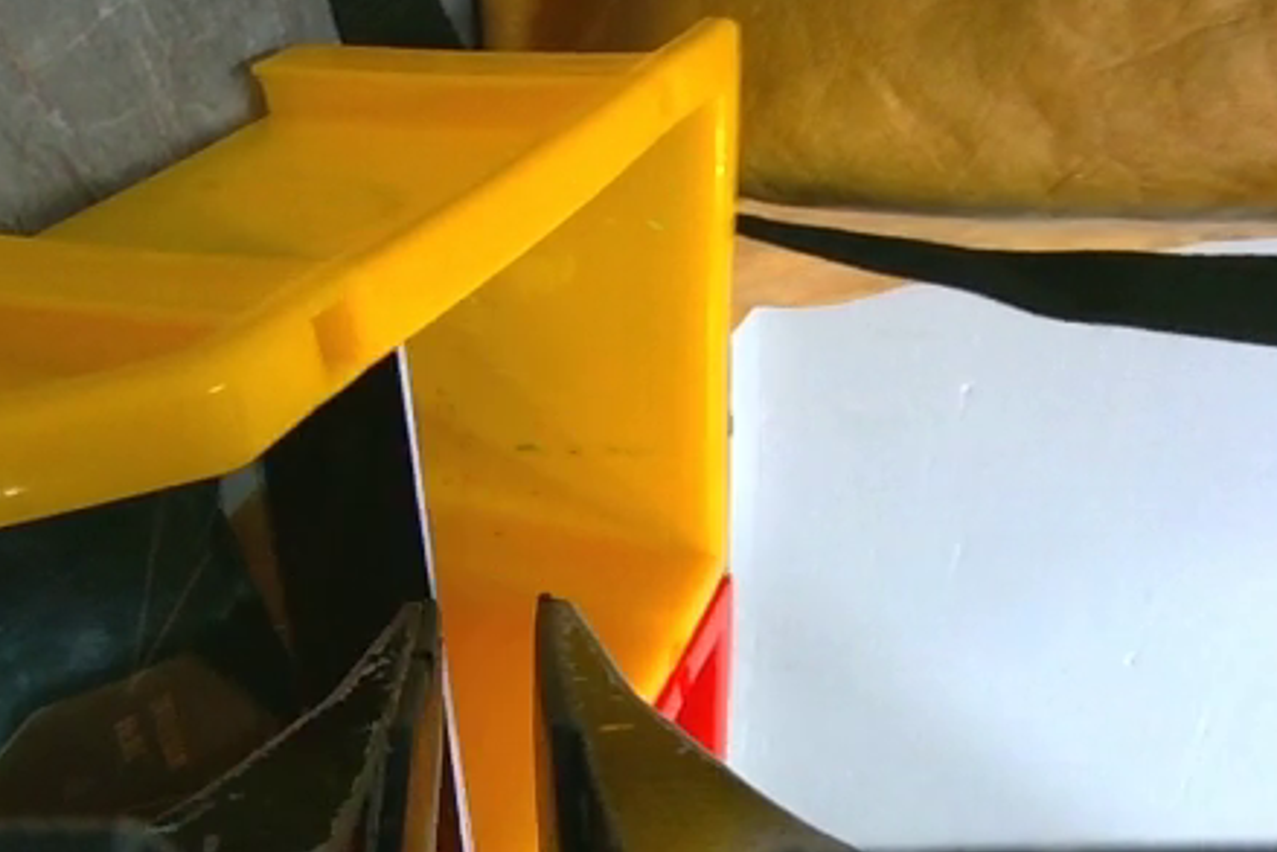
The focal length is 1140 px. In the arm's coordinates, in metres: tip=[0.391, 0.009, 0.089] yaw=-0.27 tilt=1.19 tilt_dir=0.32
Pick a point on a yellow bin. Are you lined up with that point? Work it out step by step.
Yellow bin: at (513, 216)
Spot straight below the gripper: (154, 569)
Error right in the picture ≈ 0.005 m
Error up in the picture ≈ 0.053 m
Picture right, in the arm's axes = (cos(yaw), sin(yaw)) = (cos(-0.27), sin(-0.27)) = (0.964, -0.267)
Picture up, in the arm's axes = (-sin(yaw), cos(yaw)) = (0.267, 0.964)
Move = error right × picture right + error up × picture up = 0.005 × (0.964, -0.267) + 0.053 × (0.267, 0.964) = (0.019, 0.050) m
New position = tip + move = (0.391, 0.009) + (0.019, 0.050) = (0.410, 0.059) m
Length of the move = √(0.019² + 0.050²) = 0.053 m
Lined up (within 0.02 m)? 0.053 ≥ 0.02, so no
